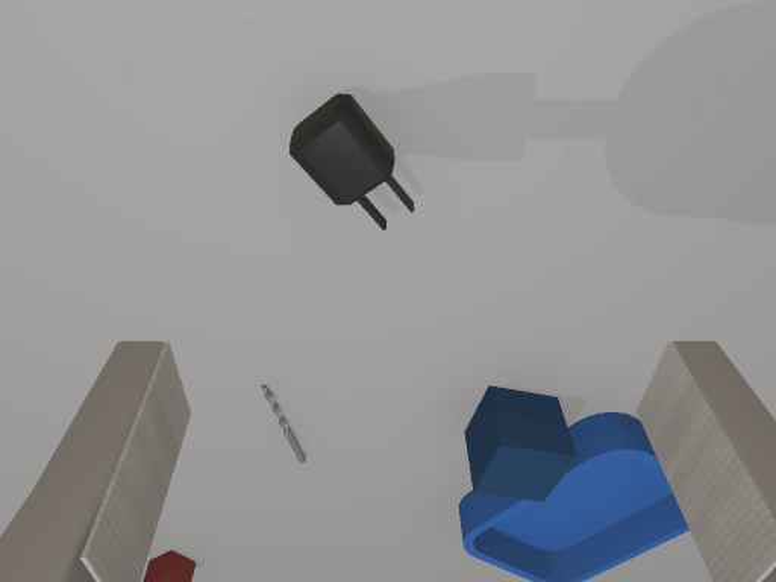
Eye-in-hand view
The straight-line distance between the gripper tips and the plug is 98mm.
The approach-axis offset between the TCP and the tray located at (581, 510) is 106mm.
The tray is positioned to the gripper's right.
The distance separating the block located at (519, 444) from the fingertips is 164mm.
